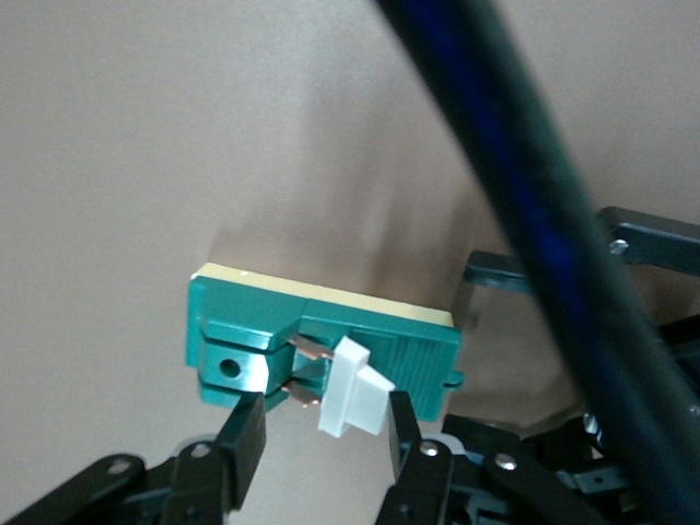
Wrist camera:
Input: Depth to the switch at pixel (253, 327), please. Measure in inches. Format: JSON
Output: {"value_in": 6.4}
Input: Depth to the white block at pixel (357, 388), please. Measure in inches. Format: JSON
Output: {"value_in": 6.2}
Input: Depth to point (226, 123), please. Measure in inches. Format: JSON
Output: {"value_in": 7.1}
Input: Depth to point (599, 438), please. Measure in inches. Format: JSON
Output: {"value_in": 7.5}
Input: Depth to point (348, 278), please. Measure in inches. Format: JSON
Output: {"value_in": 7.8}
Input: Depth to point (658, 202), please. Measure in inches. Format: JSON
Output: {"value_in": 6.9}
